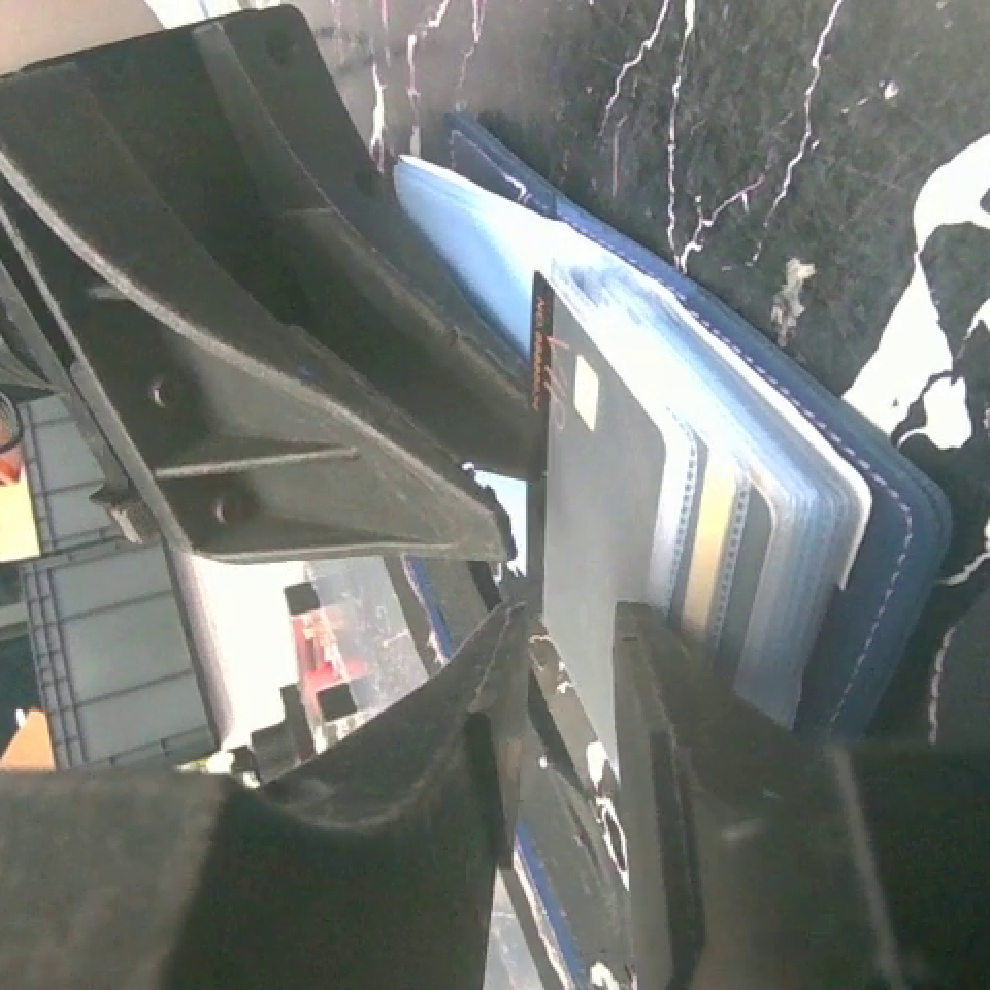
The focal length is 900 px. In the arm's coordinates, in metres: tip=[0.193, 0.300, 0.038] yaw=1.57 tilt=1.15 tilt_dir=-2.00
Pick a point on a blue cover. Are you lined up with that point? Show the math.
Blue cover: pixel (869, 619)
Spot straight below the gripper: (707, 579)
Gap right in the picture ≈ 0.044 m
Gap up in the picture ≈ 0.021 m (as if seen from straight overhead; perspective puts the point's pixel below the landing spot)
Picture right, in the arm's axes = (cos(yaw), sin(yaw)) = (cos(1.57), sin(1.57)) = (0.001, 1.000)
Picture up, in the arm's axes = (-sin(yaw), cos(yaw)) = (-1.000, 0.001)
Move = gap right × picture right + gap up × picture up = 0.044 × (0.001, 1.000) + 0.021 × (-1.000, 0.001) = (-0.021, 0.044) m
Goal = tip + move = (0.193, 0.300) + (-0.021, 0.044) = (0.172, 0.344) m
Distance to move = √((-0.021)² + 0.044²) = 0.049 m
Lined up (within 0.02 m)? 0.049 ≥ 0.02, so no
